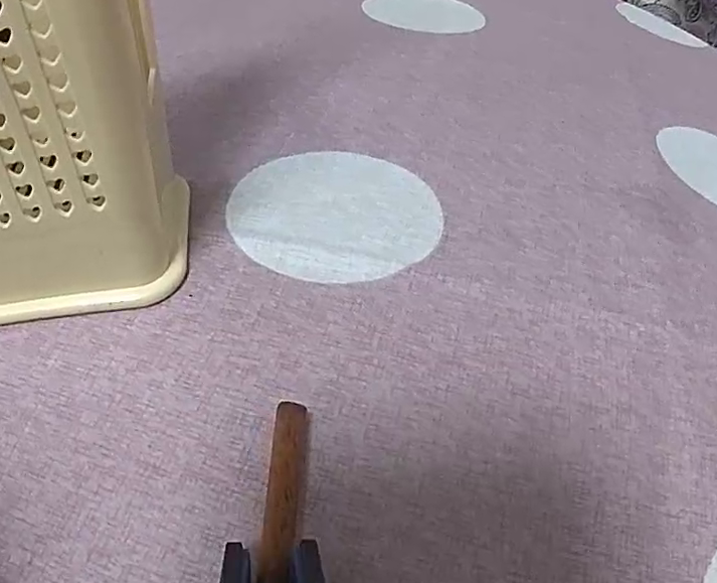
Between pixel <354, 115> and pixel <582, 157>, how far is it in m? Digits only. 0.093
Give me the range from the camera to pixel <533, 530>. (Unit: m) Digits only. 0.129
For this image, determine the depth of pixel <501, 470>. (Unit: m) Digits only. 0.139
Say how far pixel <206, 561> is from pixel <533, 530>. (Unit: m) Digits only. 0.074
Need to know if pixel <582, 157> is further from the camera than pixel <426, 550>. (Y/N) Y
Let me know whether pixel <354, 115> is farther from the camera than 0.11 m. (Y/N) Y
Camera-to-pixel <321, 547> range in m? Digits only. 0.124
